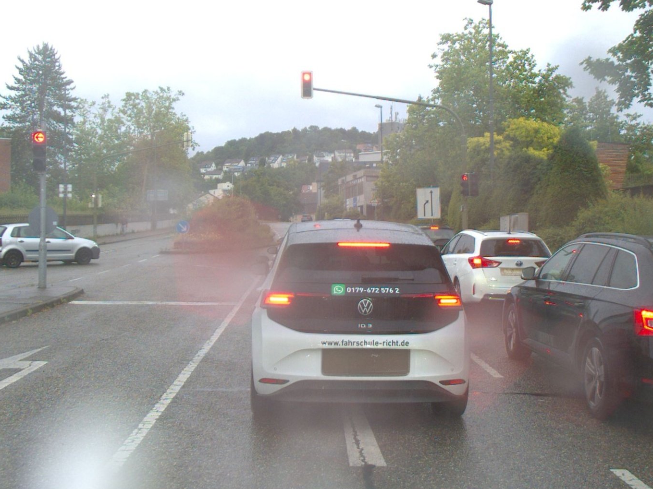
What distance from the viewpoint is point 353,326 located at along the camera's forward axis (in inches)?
225

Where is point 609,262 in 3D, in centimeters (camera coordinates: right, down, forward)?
(250, 15, 686)

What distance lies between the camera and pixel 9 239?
2631 centimetres

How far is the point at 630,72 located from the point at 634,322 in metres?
11.4

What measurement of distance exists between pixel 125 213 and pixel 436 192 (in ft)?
115

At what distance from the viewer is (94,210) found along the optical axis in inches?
2389

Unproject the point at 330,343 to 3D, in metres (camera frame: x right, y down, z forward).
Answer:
(0.03, 0.69, 5.71)

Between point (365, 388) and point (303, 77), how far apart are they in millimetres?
24352

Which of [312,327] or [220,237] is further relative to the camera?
[220,237]

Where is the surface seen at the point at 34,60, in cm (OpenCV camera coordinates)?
(-2972, -1788, 7862)

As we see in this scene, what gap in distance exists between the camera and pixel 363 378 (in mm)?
5681

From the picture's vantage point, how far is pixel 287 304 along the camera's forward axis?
5873 mm

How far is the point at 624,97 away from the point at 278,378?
39.8 ft

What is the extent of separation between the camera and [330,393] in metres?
5.70

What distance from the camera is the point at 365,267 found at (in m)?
5.81

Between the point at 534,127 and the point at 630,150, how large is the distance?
31.4 m

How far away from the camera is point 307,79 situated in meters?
29.1

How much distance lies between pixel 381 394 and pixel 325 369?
449 mm

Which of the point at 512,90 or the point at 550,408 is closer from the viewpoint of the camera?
the point at 550,408

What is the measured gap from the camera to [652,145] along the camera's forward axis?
256 ft

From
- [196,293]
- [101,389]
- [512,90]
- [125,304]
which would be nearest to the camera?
[101,389]

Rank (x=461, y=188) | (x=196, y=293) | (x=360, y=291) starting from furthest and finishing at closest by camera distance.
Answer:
(x=461, y=188) > (x=196, y=293) > (x=360, y=291)
